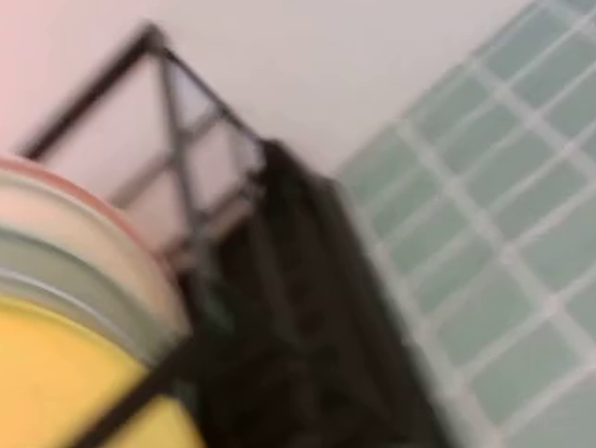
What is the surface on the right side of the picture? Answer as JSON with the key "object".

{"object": "tiled surface"}

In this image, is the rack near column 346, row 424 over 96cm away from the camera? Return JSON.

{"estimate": false}

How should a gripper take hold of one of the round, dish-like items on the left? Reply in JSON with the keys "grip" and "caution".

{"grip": "pinch it gently by the rim", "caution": "lift it slowly so it doesn't knock the ones beside it or catch on the dark frame"}

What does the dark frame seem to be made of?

Probably metal

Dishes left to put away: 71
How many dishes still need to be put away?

There are 71 dishes left to put away.

